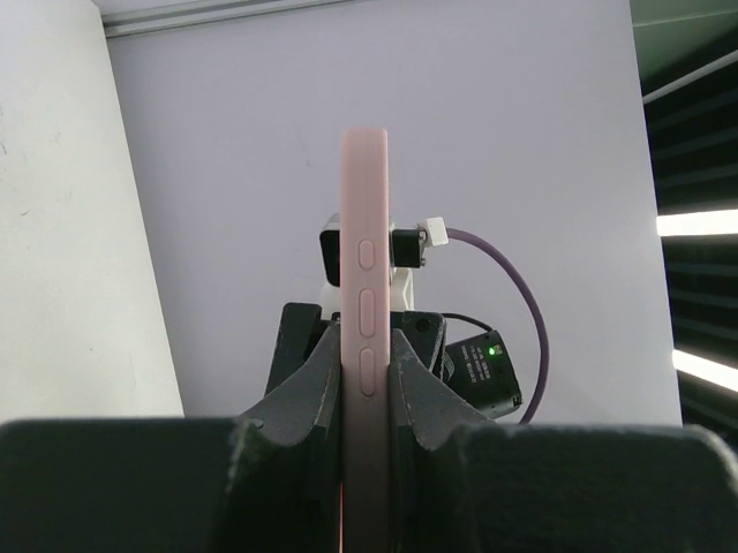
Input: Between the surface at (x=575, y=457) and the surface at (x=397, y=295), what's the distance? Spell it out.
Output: Twenty-four centimetres
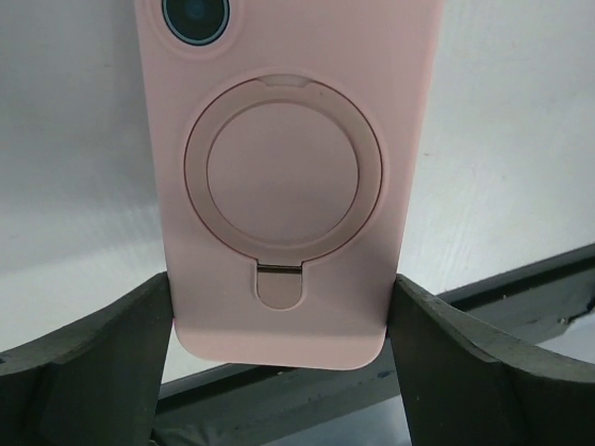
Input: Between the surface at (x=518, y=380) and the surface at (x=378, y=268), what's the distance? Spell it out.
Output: Seven centimetres
